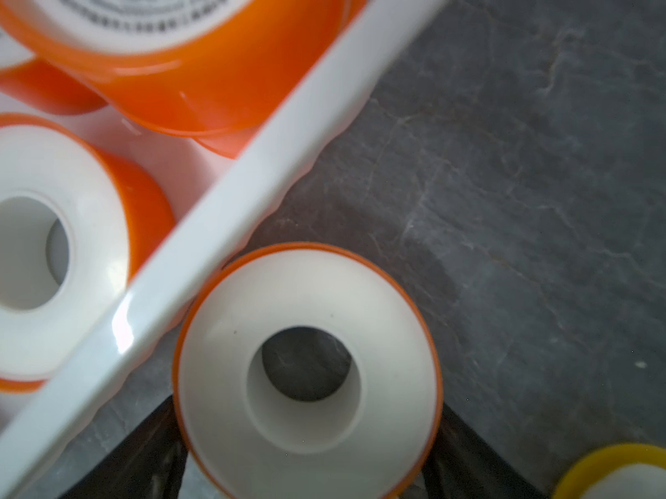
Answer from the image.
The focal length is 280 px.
Of the pair the spot at <447, 114> and the spot at <418, 440>, the one farther out is the spot at <447, 114>.
Of the two, the spot at <536, 53> and the spot at <33, 388>, the one nearest the camera is the spot at <33, 388>.
Comparing the spot at <375, 408> and the spot at <579, 210>, the smaller distance from the camera belongs to the spot at <375, 408>.
In camera coordinates, the spot at <354, 407> has a depth of 7.7 cm.
The estimated distance from the spot at <33, 388> to the spot at <579, 210> is 17.5 cm.
